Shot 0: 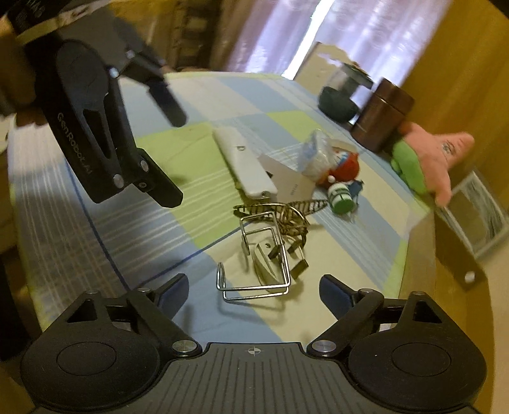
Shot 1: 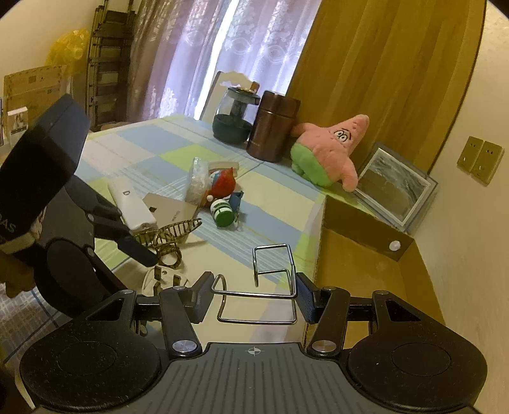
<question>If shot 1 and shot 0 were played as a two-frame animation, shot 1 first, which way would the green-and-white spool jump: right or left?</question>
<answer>Right.</answer>
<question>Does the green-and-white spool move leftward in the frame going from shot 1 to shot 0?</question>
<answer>No.</answer>
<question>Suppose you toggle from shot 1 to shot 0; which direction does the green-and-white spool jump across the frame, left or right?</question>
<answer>Right.</answer>
